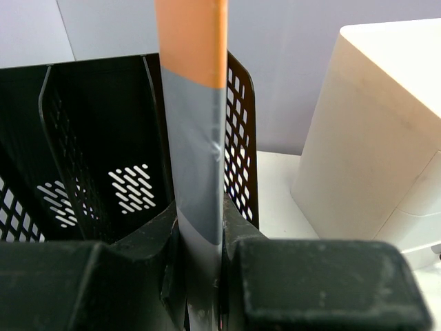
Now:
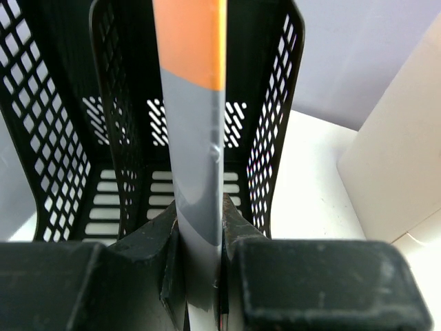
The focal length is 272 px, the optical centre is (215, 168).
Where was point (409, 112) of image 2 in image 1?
[336, 134]
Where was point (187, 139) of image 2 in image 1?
moved
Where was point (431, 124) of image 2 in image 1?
[356, 142]
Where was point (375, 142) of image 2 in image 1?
[316, 166]
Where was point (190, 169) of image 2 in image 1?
moved
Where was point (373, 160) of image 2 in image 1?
[320, 182]
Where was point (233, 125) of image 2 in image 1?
hidden
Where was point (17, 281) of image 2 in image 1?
on the gripper
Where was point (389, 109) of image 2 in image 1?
[319, 134]
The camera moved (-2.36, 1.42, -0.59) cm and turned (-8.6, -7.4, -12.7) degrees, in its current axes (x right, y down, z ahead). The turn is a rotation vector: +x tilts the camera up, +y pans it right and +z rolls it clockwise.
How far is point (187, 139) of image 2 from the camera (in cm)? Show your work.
In image 1: it moved, so can't triangulate
Estimated depth ≈ 7.8 cm
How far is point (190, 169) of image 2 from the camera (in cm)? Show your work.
In image 1: it moved, so can't triangulate
Estimated depth ≈ 8.3 cm
